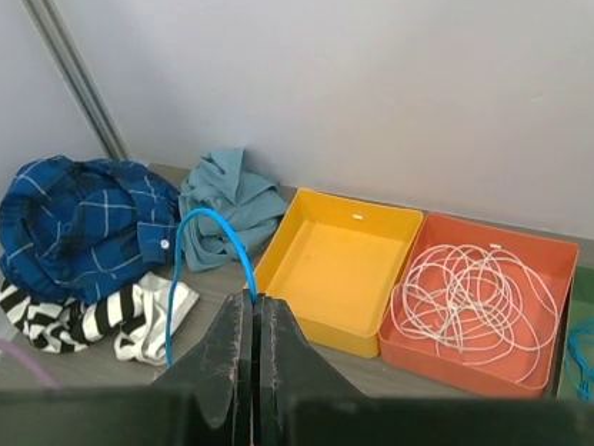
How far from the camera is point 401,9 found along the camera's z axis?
0.616m

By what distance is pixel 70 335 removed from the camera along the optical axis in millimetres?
740

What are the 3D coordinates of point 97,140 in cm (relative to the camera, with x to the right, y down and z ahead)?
(-35.2, -14.5, 97.4)

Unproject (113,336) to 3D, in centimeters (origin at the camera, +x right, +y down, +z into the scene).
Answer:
(-25.9, 16.0, 76.9)

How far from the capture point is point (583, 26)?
0.556 meters

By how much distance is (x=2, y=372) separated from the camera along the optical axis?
2.493 ft

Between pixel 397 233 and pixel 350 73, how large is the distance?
23.0cm

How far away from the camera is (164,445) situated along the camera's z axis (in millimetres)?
35

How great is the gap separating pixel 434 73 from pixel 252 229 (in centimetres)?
32.5

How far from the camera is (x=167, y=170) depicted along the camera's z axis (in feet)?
3.281

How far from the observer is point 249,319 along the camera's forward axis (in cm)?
11.9

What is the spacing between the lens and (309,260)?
0.802 meters

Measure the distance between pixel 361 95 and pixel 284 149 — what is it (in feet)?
0.578

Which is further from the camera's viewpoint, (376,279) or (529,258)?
(376,279)

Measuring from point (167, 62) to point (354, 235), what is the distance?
0.371 meters

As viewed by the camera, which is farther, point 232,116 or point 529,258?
point 232,116

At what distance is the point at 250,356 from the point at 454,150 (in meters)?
0.675

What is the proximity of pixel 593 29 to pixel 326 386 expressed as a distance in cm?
58.8

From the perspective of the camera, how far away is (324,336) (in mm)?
686

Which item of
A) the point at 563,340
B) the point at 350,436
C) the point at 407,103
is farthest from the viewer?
the point at 407,103

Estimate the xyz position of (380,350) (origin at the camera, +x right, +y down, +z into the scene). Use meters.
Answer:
(0.100, 0.154, 0.673)

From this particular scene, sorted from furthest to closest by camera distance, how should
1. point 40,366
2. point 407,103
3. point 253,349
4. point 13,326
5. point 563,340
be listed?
point 13,326, point 40,366, point 407,103, point 563,340, point 253,349

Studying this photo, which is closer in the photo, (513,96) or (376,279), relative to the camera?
(513,96)
